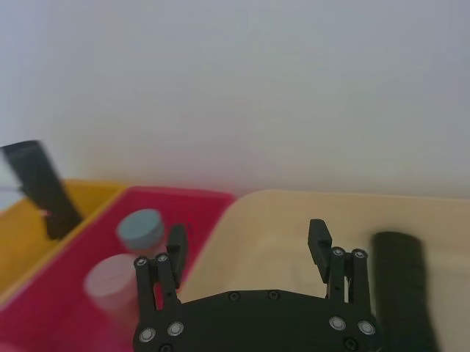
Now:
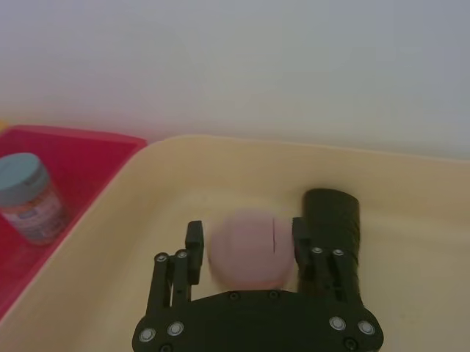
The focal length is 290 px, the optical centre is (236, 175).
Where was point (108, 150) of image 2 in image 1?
[203, 204]
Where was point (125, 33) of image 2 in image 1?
[219, 115]
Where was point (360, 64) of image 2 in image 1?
[412, 128]
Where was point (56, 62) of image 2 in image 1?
[163, 138]
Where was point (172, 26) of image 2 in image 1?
[255, 109]
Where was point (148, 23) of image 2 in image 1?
[237, 108]
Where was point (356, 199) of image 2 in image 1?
[420, 241]
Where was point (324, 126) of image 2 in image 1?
[385, 178]
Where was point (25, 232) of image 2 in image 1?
hidden
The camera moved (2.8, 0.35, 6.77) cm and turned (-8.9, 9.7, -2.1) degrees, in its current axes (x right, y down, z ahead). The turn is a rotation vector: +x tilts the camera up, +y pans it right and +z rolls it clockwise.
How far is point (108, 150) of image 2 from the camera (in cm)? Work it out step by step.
In image 1: (203, 204)
Lens distortion: small
Corrected for the turn = (203, 204) rotated by (8.9, -9.7, 2.1) degrees = (152, 157)
Shift in x = 152 - 108 = 44 px
Pixels from centre = 152 - 236 = -84 px
Depth = (focal length * move right - pixels from centre * move ahead) / shift = (290 * 2.8 - (-84) * 6.77) / 44 = (812 - (-568.68)) / 44 = 1380.68 / 44 = 31.4 cm
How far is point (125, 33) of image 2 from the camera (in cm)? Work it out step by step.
In image 1: (219, 115)
Lens distortion: small
Corrected for the turn = (219, 115) rotated by (8.9, -9.7, 2.1) degrees = (170, 62)
Shift in x = 170 - 125 = 45 px
Pixels from centre = 170 - 236 = -66 px
Depth = (focal length * move right - pixels from centre * move ahead) / shift = (290 * 2.8 - (-66) * 6.77) / 45 = (812 - (-446.82)) / 45 = 1258.82 / 45 = 28.0 cm
